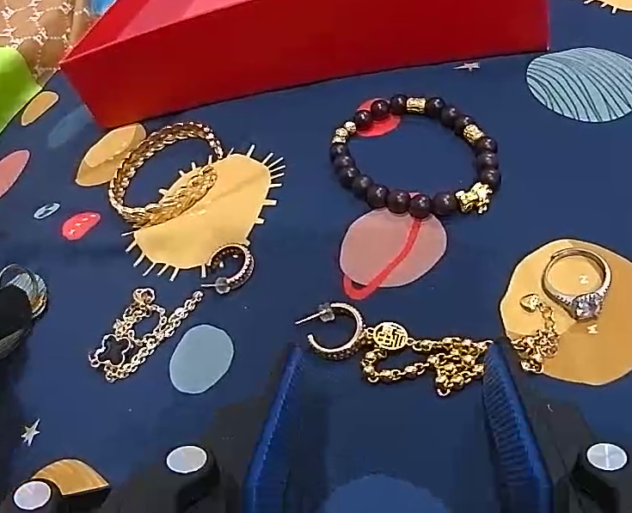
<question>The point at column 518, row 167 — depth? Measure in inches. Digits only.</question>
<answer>7</answer>
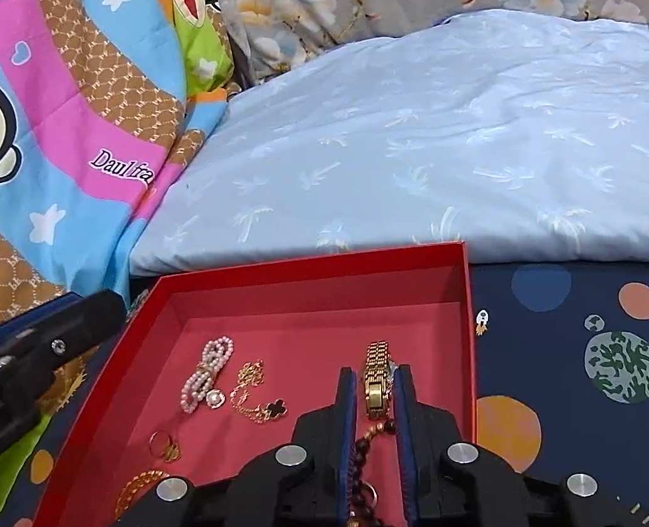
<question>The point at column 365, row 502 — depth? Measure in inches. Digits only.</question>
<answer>6</answer>
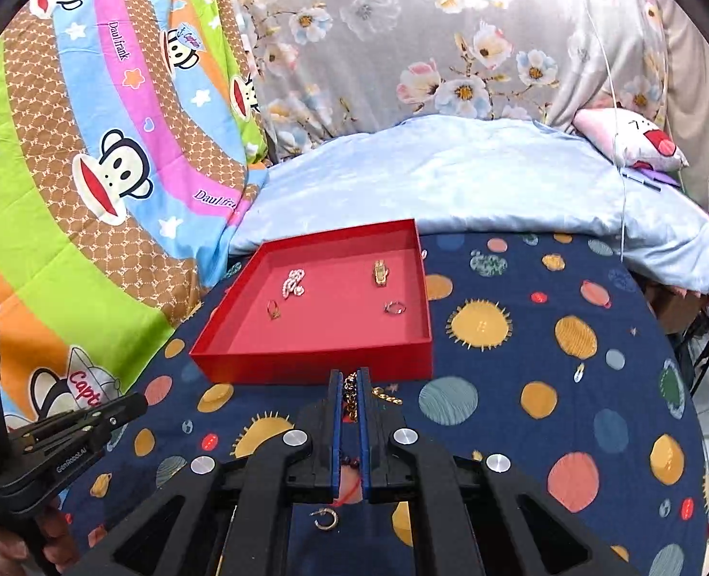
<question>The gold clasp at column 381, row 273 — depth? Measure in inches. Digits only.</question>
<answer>15</answer>
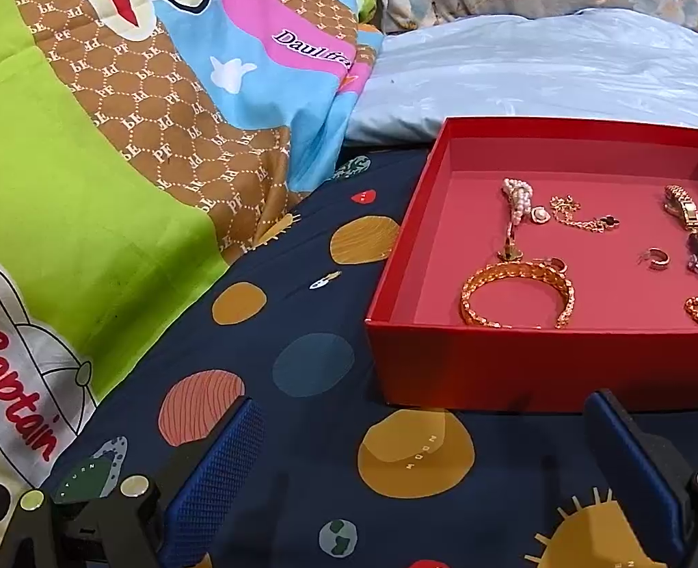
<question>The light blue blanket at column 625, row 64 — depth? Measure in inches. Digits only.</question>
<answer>20</answer>
